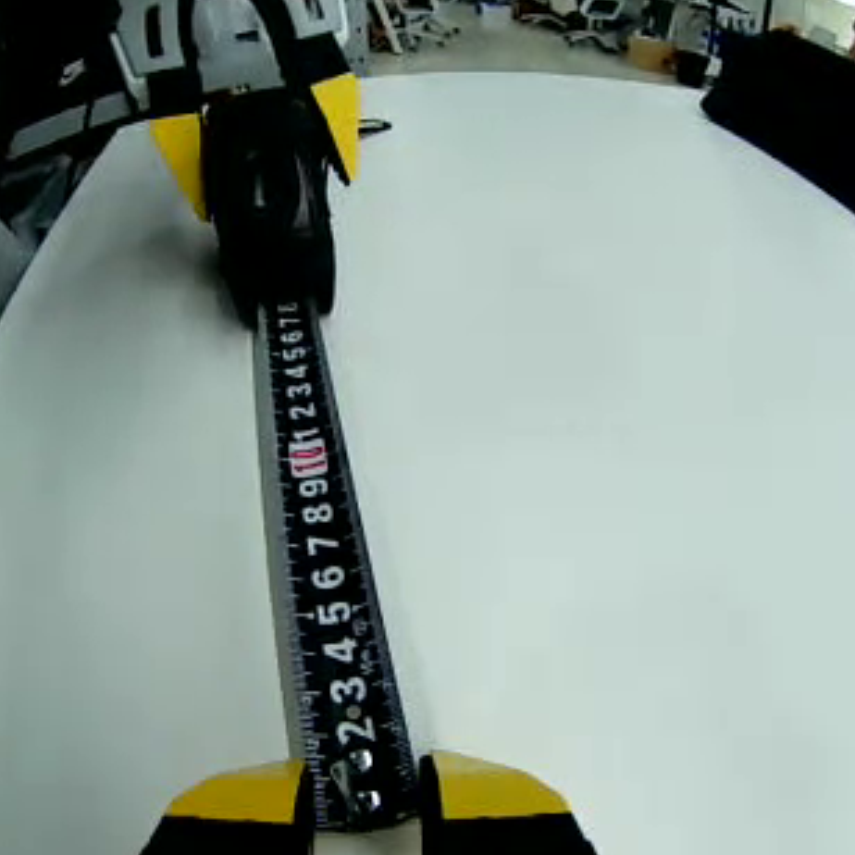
Query: How far away does the tape measure sit from the point where this was shot? A rough figure will do.
Result: ~14 cm
Query: teleop here, will the tape measure fit between the pads at 1 cm open? Answer yes or no.
Result: no
